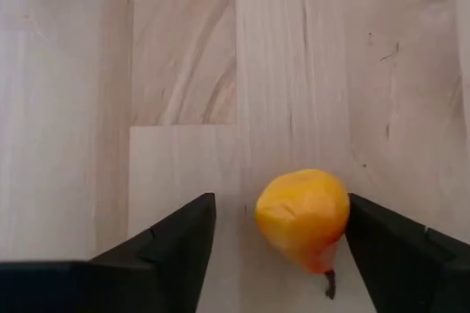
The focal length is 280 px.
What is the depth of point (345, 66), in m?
0.116
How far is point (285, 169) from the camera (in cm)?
11.3
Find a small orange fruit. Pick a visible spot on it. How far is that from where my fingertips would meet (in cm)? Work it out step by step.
Where the fingertips would meet: pixel (280, 208), depth ≈ 11.0 cm
Small orange fruit: pixel (304, 218), depth ≈ 8.3 cm
Ahead = object depth − fingertip depth = 8.3 − 11.0 = -2.7 cm
Right of the fingertips ≈ 0.4 cm
Down from the fingertips ≈ -0.2 cm
Straight-line distance = √(ahead² + right² + down²) = √((-2.7)² + 0.4² + (-0.2)²) = 2.7 cm
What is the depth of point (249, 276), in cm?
11.0
